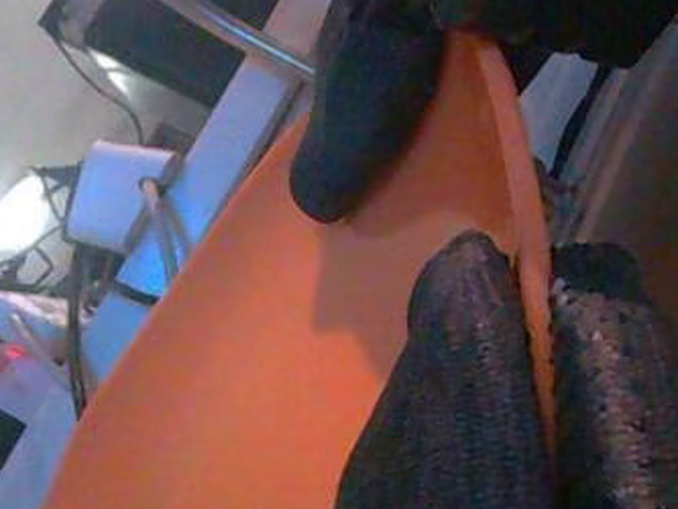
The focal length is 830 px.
Which is further off, pixel <646, 369> or pixel <434, 229>? Answer: Pixel <434, 229>, by depth.
Taking pixel <316, 355> as the reference, how far behind it is pixel <145, 493> in depth in m? Answer: It's 0.049 metres deeper.
Tell me the distance from the viewpoint to pixel <15, 457>. Use m. Answer: It's about 0.541 metres away.
Which one is deeper in the image, pixel <473, 355> or pixel <400, 100>? Answer: That's pixel <400, 100>.
how far apart pixel <316, 355> and pixel <400, 100>
Use m. Answer: It's about 0.063 metres.
What distance is there between pixel <15, 457> and pixel <145, 493> in m? Answer: About 0.340 metres, straight-line.
